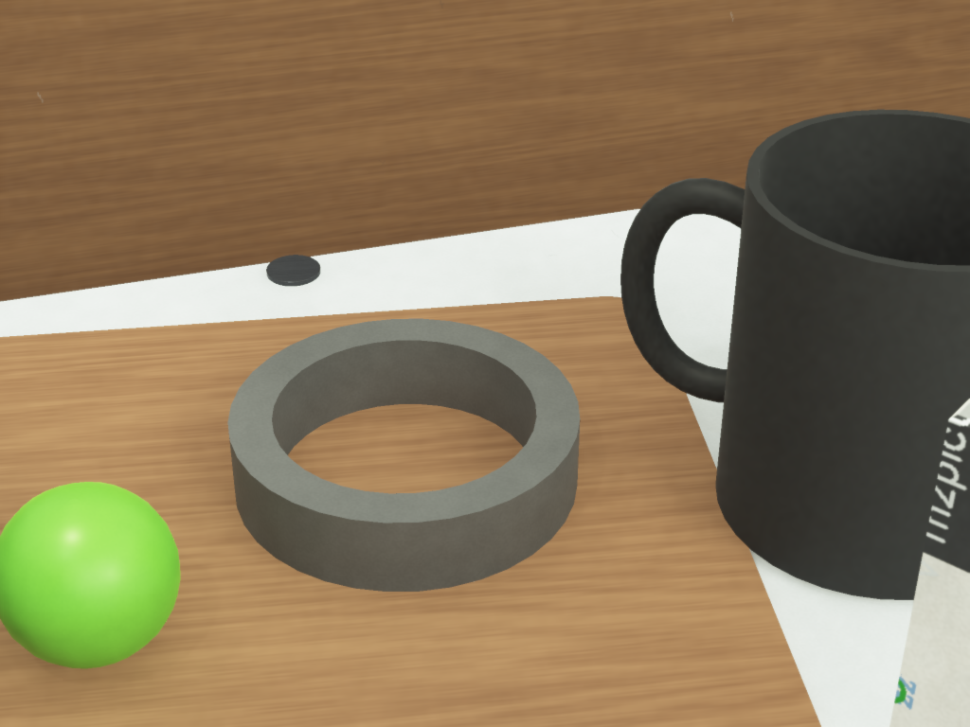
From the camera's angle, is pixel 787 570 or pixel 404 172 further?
pixel 404 172

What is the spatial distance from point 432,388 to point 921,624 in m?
0.275

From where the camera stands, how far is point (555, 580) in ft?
1.485

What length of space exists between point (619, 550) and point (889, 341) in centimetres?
10.3

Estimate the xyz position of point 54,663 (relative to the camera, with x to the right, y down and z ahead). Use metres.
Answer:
(-0.106, 0.074, 0.410)

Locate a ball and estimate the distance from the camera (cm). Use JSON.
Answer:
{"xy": [86, 575], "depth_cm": 39.7}

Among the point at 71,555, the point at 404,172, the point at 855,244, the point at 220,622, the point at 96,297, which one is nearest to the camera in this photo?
the point at 71,555

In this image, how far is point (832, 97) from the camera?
1.004m

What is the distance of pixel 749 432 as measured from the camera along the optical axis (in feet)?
1.469

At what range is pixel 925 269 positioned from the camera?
0.390 meters

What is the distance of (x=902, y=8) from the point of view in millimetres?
984

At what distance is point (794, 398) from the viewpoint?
42.7cm

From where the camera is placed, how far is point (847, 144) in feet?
1.524

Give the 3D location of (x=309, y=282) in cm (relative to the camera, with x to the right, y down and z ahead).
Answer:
(-6.2, -2.9, 58.8)

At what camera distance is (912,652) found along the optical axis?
0.262 m

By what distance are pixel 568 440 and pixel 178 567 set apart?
11.5 centimetres

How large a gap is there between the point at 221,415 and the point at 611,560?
136 mm

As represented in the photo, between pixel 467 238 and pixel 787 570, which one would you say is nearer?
pixel 787 570
